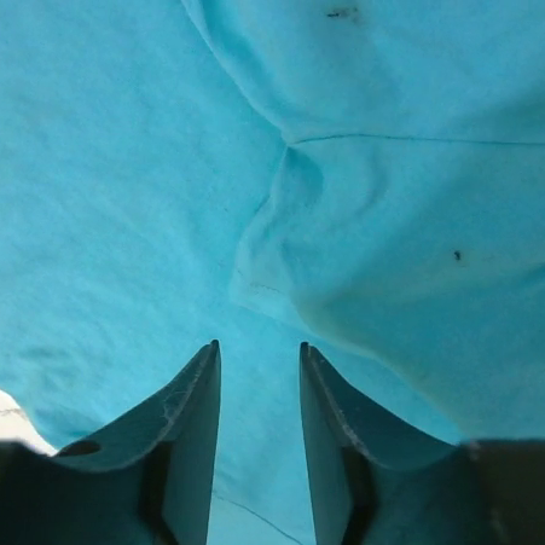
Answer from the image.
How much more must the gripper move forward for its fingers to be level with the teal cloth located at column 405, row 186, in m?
0.046 metres
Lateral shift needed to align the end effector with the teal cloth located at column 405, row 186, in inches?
Right: 1.9 inches
